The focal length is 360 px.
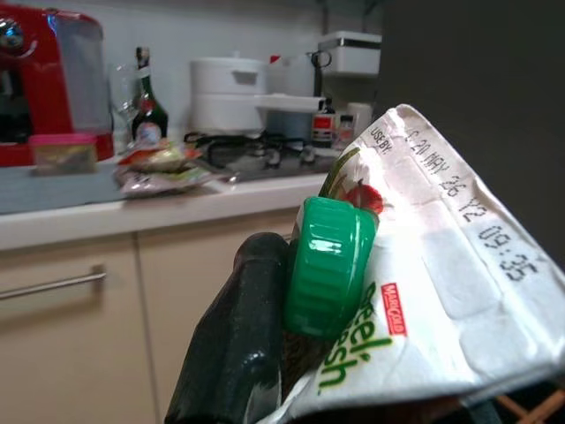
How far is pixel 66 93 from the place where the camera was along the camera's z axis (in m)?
0.697

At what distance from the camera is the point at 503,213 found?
0.066 meters

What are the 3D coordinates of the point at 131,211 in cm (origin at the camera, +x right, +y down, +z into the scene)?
(-20.8, -0.3, 48.0)

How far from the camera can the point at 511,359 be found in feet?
0.226

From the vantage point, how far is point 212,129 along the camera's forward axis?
0.865 m

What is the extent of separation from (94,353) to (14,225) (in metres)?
0.226

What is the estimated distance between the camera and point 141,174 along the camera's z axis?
502 millimetres

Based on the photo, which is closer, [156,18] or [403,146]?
[403,146]

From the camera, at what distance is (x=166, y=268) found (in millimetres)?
544

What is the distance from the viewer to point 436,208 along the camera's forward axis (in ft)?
0.233

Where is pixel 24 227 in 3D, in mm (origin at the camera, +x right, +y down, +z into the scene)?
(-314, 16, 426)

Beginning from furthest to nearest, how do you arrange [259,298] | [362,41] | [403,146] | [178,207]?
[362,41]
[178,207]
[403,146]
[259,298]

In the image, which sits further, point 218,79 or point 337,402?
point 218,79

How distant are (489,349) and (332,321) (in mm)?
33

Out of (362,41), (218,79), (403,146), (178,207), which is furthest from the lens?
(362,41)

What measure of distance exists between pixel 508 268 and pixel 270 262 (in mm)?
46

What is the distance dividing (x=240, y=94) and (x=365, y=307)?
84.8 cm

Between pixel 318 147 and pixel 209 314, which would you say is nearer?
pixel 209 314

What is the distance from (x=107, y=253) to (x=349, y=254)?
0.502 m

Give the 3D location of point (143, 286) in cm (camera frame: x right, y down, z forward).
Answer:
(-21.3, 10.9, 53.6)

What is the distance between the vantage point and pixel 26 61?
0.646m

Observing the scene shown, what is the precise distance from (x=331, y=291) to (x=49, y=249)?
1.638 feet

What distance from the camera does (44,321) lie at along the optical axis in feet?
1.580
